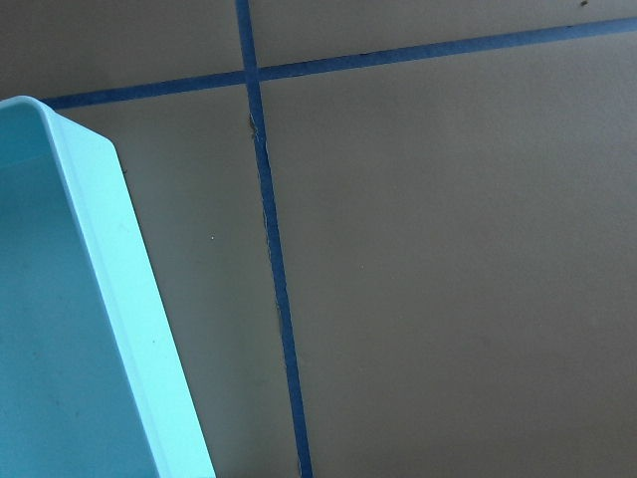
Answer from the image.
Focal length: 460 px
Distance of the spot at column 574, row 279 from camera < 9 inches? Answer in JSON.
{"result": false}
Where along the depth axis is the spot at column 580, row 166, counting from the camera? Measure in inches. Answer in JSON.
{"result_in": 14.3}
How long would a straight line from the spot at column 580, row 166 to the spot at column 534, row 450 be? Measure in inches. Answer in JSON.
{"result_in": 9.3}
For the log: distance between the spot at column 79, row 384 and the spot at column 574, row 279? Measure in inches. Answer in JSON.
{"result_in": 16.3}
